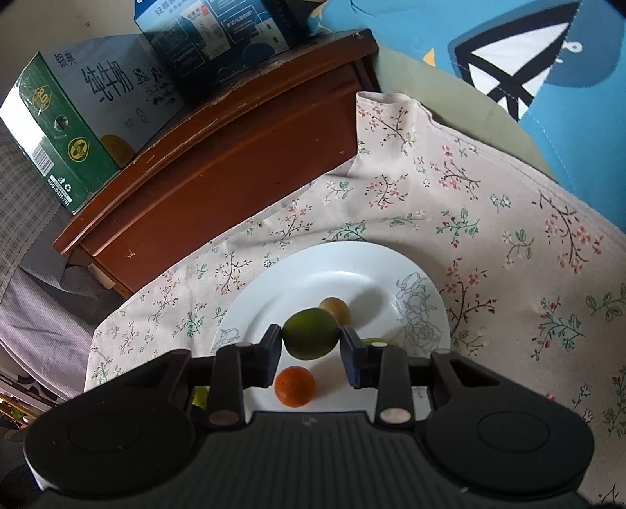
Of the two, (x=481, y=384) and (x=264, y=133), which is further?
(x=264, y=133)

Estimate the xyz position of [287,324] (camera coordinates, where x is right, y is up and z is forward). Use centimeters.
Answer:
(-1.0, -3.1, 14.3)

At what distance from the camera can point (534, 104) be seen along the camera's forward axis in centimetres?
10.3

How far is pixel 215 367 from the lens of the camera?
7.9cm

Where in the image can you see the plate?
(415, 286)

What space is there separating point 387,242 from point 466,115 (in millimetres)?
132

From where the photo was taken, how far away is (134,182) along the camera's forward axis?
0.918ft

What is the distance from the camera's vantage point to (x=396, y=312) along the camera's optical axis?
0.698 ft

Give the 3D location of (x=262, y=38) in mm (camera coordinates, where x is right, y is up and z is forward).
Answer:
(-75, 365, 367)

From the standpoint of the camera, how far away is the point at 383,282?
0.231 meters

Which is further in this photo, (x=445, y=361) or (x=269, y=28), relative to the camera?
(x=269, y=28)

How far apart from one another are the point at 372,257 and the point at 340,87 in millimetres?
197

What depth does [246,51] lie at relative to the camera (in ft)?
1.273

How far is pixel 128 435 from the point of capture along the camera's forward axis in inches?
1.72

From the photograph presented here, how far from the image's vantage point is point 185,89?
45.6 cm

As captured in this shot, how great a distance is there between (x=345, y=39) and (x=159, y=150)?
22.9 centimetres

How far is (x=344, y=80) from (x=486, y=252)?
235 millimetres

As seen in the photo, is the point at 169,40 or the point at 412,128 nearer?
the point at 412,128
